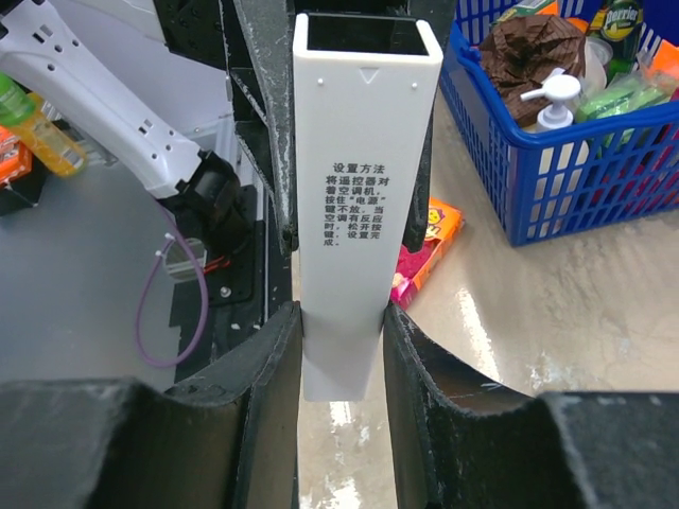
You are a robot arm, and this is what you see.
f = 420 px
Question: Determine whether the spot at pixel (153, 346) or the spot at pixel (159, 156) is closer to the camera. Reply in plain English.
Answer: The spot at pixel (159, 156), it seems.

Question: Quick check: how far is the spot at pixel (153, 346) from the spot at pixel (334, 152)? Reply in plain English.
Answer: About 0.519 m, straight-line.

Question: Which is closer: the spot at pixel (334, 152), the spot at pixel (487, 172)? Reply in plain English.
Answer: The nearer one is the spot at pixel (334, 152).

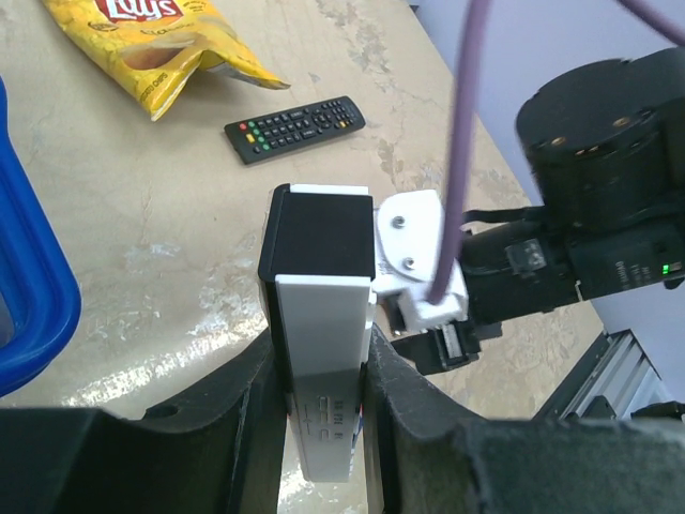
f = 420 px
Question: Determine whether the spot at pixel (404, 274) or the spot at pixel (212, 399) is closer to the camera. Reply in plain English.
Answer: The spot at pixel (212, 399), it seems.

Question: Quick check: how far is the spot at pixel (404, 274) from the spot at pixel (400, 211)? Reply in plain English.
Answer: About 0.030 m, straight-line.

Question: Which is closer: the spot at pixel (421, 479), the spot at pixel (30, 92)? Reply in plain English.
Answer: The nearer one is the spot at pixel (421, 479).

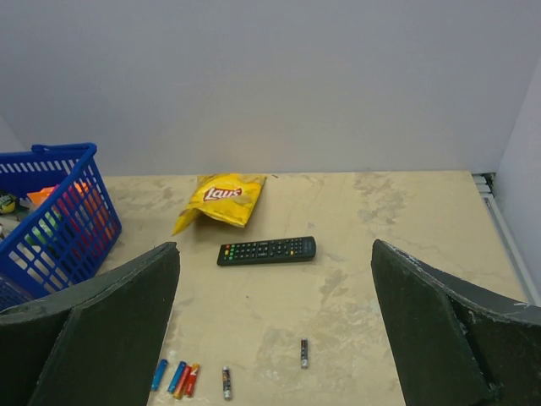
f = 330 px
Question: Determine whether the spot at pixel (504, 249) or the spot at pixel (440, 168) is closer to the camera. Reply in plain English.
Answer: The spot at pixel (504, 249), it seems.

Question: Quick check: how far is the spot at pixel (354, 149) from the spot at pixel (504, 249)? Reply in plain English.
Answer: About 0.350 m, straight-line.

Question: Which is closer: the spot at pixel (303, 372), the spot at pixel (330, 301)? Reply in plain English.
Answer: The nearer one is the spot at pixel (303, 372).

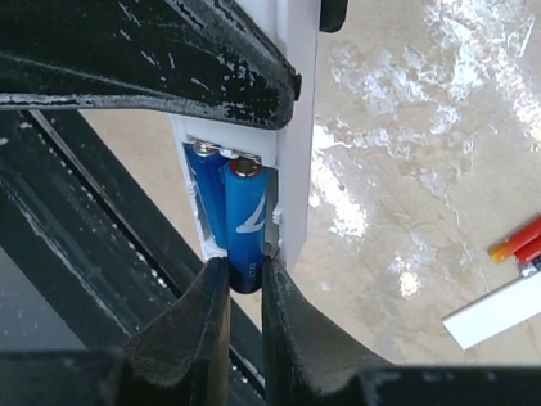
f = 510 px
Question: Determine whether the spot at pixel (378, 45) or the spot at pixel (222, 140) is closer to the camera. Reply in plain English.
Answer: The spot at pixel (222, 140), it seems.

Question: Quick check: how far is the spot at pixel (419, 261) from the spot at pixel (222, 140)? Reply in plain English.
Answer: About 0.290 m, straight-line.

Question: Which is closer: the spot at pixel (157, 246), the spot at pixel (370, 116)? Reply in plain English.
Answer: The nearer one is the spot at pixel (370, 116).

